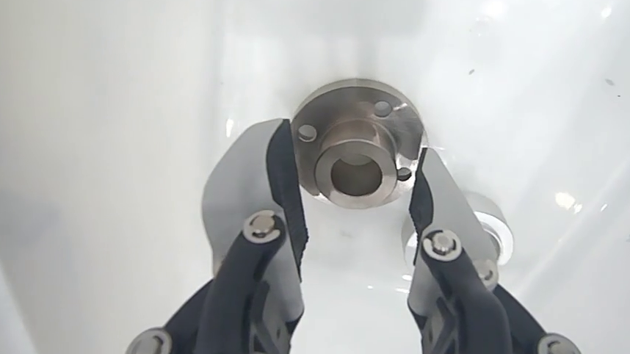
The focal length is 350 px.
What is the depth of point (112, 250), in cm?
18.3
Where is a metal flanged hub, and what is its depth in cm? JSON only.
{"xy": [354, 148], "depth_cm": 12.4}
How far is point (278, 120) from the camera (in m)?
0.129
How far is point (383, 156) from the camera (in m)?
0.125
